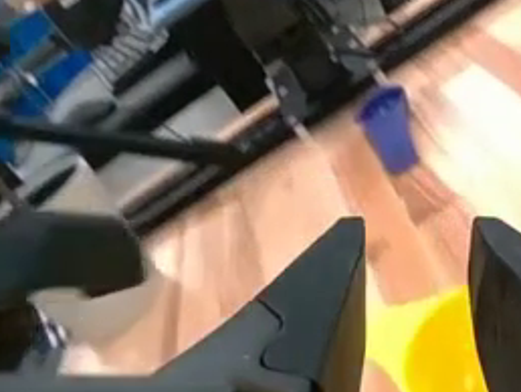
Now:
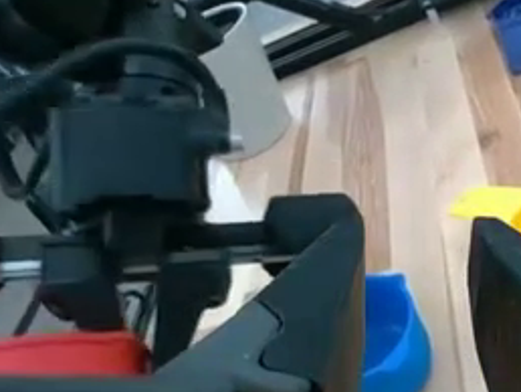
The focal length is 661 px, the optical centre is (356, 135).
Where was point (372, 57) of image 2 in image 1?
[243, 188]
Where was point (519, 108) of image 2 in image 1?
[405, 209]
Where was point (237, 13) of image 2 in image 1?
[76, 168]
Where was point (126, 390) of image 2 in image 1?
on the gripper
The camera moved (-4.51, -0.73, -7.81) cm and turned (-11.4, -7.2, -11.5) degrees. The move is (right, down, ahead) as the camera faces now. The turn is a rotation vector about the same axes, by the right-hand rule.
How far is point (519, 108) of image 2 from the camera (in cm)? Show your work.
Same point in image 1: (405, 209)
Lens distortion: small
With the camera's turn undone = (405, 209) rotated by (11.4, 7.2, 11.5) degrees = (486, 95)
Parallax in x = 486 - 519 = -33 px
Pixels from centre = 486 - 356 = 130 px
Depth = (focal length * move right - pixels from centre * move ahead) / parallax = (661 * (-4.51) - 130 * (-7.81)) / (-33) = (-2981.11 - (-1015.3)) / (-33) = -1965.81 / (-33) = 59.6 cm
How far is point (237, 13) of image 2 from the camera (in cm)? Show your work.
Same point in image 1: (76, 168)
Lens distortion: small
With the camera's turn undone = (76, 168) rotated by (11.4, 7.2, 11.5) degrees = (177, -9)
Parallax in x = 177 - 237 = -60 px
Pixels from centre = 177 - 356 = -179 px
Depth = (focal length * move right - pixels from centre * move ahead) / parallax = (661 * (-4.51) - (-179) * (-7.81)) / (-60) = (-2981.11 - 1397.99) / (-60) = -4379.1 / (-60) = 73.0 cm
